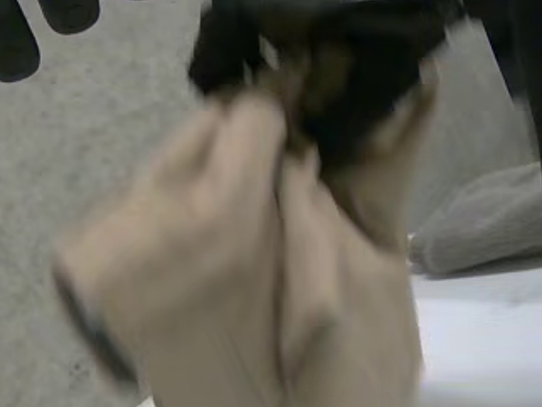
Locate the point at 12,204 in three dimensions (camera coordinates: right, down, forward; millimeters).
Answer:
(-269, 1, 681)

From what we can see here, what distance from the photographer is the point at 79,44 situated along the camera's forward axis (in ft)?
2.540

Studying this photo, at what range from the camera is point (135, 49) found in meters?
0.833

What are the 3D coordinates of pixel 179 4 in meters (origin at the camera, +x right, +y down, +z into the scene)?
(-0.126, -0.273, 0.899)

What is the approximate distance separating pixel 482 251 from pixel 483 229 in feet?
0.084

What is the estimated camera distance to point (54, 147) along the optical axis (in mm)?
727

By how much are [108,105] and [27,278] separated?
0.231 metres

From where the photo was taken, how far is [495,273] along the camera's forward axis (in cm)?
66.2

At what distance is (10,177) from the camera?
0.686m

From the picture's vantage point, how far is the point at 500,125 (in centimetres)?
158.3

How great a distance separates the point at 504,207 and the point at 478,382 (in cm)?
21.6

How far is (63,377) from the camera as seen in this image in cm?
68.7

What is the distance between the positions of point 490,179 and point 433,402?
0.324 meters

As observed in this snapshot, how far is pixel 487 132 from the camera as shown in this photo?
4.995 feet

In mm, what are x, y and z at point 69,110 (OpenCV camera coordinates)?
(-230, -107, 749)

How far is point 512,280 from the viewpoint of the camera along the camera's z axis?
0.633 m

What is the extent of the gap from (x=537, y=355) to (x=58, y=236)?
48.7 centimetres

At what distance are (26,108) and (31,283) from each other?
0.189 metres
